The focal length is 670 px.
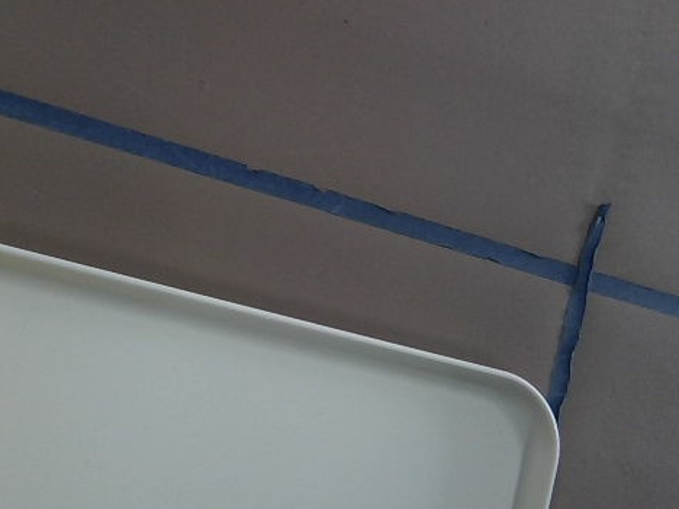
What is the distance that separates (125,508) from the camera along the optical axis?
267 millimetres

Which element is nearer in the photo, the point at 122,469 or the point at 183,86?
the point at 122,469

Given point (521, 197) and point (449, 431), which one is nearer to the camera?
point (449, 431)

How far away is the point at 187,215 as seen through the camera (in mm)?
287

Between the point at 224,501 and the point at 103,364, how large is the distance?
76 millimetres

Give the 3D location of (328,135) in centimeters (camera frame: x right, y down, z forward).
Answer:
(-0.5, -5.3, 30.6)

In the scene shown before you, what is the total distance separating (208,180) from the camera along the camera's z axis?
0.290 meters

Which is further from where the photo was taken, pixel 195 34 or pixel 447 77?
pixel 447 77

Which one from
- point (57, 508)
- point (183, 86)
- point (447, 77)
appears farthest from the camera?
point (447, 77)

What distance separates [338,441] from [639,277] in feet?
0.558

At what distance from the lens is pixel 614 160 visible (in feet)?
1.114

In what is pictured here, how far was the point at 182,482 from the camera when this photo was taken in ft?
0.898

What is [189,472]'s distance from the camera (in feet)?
0.901

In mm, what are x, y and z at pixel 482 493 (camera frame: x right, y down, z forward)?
(65, 108, 303)

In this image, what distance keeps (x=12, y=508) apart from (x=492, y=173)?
0.252m

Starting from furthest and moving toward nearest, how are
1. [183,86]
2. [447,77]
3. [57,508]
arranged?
[447,77]
[183,86]
[57,508]

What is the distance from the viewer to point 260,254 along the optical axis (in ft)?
0.960

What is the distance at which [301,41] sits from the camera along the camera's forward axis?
30.7 centimetres

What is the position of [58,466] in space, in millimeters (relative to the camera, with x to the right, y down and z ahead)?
(-112, 85, 263)

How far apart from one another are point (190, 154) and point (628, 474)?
25.6 centimetres

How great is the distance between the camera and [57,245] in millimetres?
273

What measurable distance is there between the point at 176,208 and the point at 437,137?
0.124 meters

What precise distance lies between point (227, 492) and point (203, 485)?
0.034ft
